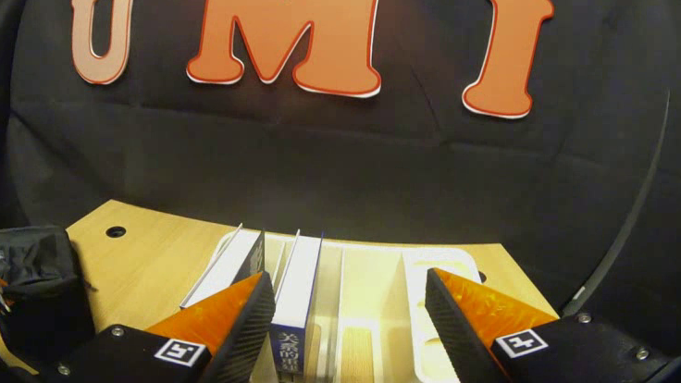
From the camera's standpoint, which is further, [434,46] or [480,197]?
[480,197]

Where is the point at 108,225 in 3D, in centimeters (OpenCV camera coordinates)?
(-56.7, 11.9, 56.5)

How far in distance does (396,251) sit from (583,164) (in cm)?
50.2

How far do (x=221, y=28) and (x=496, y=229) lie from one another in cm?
72.2

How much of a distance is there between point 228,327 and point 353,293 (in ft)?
1.110

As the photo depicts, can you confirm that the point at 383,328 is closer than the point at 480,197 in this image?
Yes

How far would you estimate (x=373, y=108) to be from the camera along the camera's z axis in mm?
468

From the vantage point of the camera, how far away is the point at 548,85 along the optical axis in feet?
1.344

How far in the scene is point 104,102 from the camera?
1.590ft

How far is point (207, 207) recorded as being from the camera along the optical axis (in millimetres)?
630

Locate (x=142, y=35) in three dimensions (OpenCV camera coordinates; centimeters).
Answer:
(-39.2, -33.0, 40.8)

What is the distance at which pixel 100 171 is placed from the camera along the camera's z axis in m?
0.580

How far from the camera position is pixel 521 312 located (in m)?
0.094

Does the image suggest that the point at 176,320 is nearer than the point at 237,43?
Yes

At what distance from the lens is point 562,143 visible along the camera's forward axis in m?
0.473

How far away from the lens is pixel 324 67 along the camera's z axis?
43.2 cm

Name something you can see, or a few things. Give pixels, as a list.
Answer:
- cream plastic bookshelf (429,378)

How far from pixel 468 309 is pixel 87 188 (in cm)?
87.2
